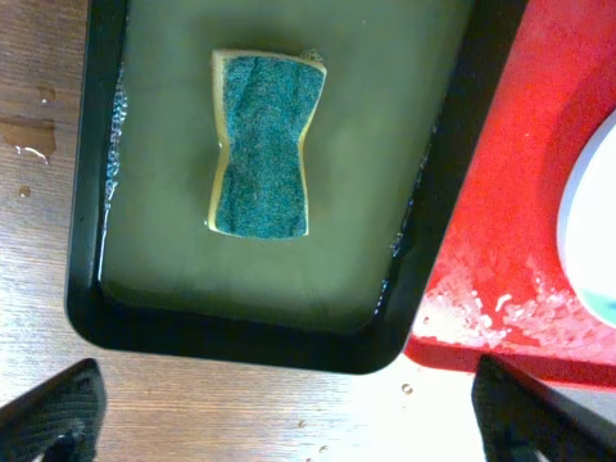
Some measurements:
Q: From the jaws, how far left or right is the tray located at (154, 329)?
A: left by 8.0 cm
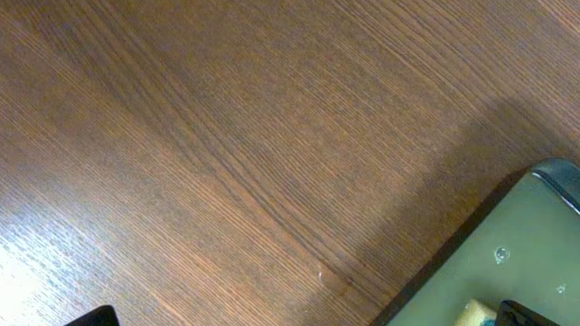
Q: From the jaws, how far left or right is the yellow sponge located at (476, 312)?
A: right by 12.9 cm
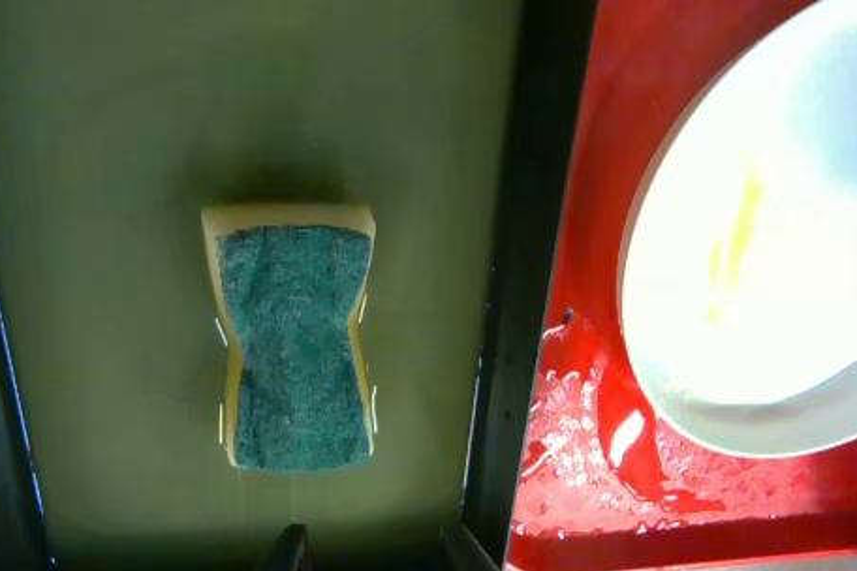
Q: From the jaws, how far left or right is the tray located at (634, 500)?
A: right by 12.3 cm
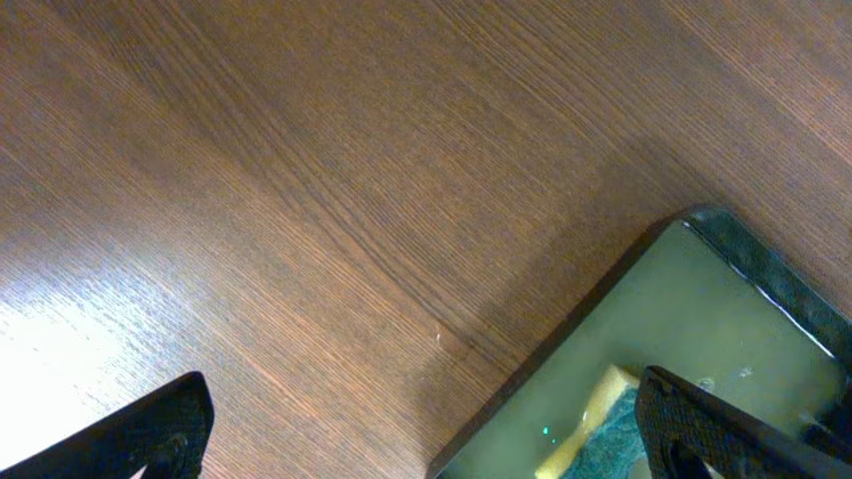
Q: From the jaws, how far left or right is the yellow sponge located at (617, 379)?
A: right by 12.9 cm
